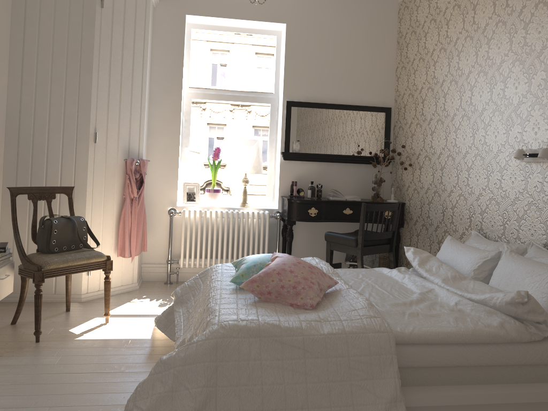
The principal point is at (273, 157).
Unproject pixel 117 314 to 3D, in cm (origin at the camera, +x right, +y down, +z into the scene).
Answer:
(-111, 112, 336)

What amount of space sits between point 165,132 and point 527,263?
3.14 meters

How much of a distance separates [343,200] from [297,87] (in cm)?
118

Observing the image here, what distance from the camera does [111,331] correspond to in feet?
9.95

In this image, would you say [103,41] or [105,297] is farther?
[103,41]

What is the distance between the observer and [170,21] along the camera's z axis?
438 cm

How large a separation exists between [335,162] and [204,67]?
1607mm

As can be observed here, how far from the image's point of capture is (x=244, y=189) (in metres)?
4.54

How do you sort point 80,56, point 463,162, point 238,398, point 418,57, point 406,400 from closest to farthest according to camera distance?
1. point 238,398
2. point 406,400
3. point 463,162
4. point 80,56
5. point 418,57

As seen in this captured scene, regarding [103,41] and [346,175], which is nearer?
[103,41]

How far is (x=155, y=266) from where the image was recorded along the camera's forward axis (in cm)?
432

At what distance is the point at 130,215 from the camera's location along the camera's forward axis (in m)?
3.89

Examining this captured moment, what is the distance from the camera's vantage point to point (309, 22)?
4.58 metres

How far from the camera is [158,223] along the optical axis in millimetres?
4351

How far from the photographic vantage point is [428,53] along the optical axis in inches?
158

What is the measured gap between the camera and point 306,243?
456 cm

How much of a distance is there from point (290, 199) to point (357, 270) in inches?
52.3

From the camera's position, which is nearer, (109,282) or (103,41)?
(109,282)

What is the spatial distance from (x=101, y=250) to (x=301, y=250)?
1.82 m

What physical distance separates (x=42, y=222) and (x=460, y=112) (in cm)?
298

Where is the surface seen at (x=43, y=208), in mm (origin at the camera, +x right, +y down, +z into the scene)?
(-1758, 388, 3594)

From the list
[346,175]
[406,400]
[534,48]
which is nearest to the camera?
[406,400]

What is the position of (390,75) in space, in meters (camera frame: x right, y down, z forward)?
(1.16, -0.82, 4.69)
